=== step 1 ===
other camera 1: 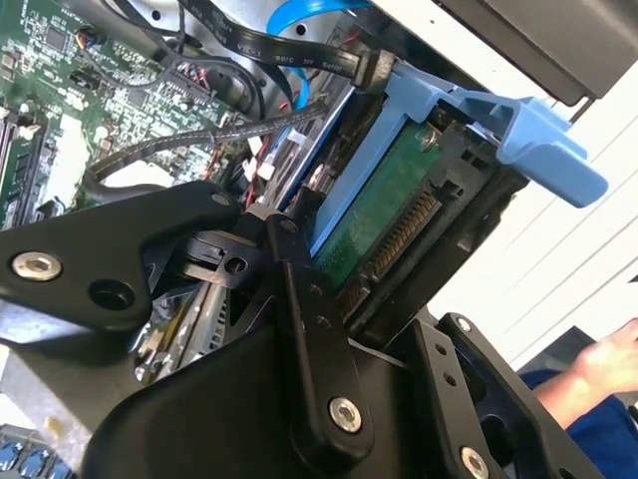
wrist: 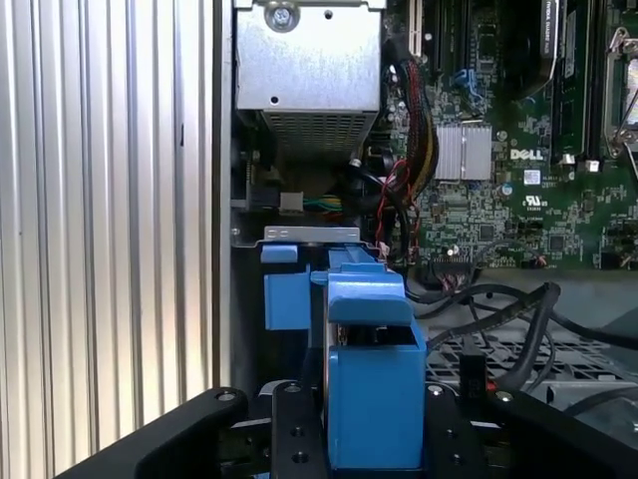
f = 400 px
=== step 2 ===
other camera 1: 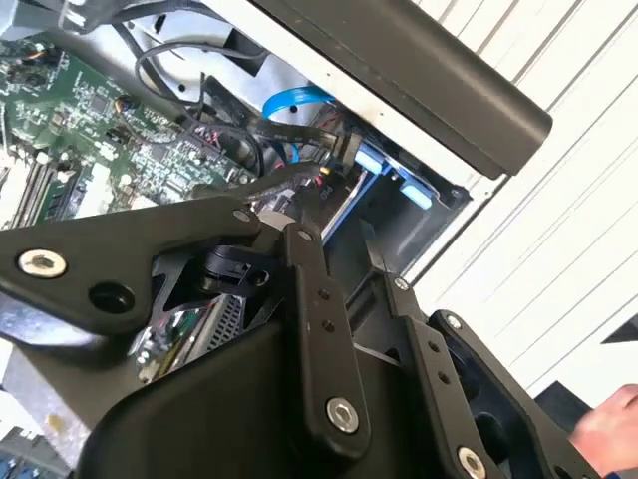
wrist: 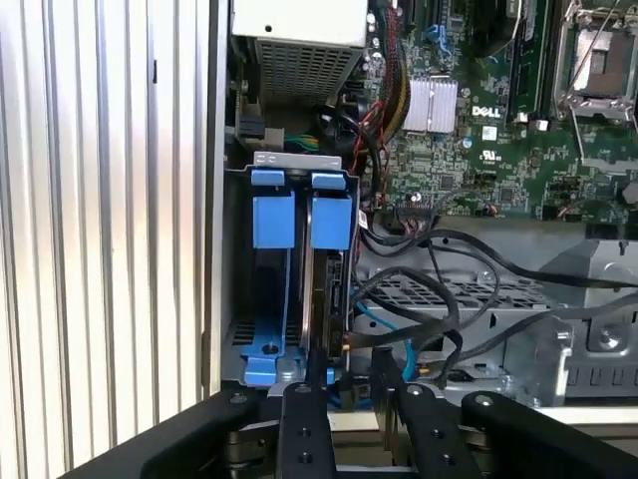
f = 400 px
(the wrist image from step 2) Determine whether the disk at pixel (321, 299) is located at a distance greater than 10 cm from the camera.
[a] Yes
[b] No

[a]

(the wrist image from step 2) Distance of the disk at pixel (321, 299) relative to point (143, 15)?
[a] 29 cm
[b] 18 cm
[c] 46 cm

[a]

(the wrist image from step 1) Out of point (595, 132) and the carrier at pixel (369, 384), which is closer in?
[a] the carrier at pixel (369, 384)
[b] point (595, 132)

[a]

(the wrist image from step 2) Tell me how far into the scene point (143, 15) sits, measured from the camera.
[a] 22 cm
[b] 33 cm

[b]

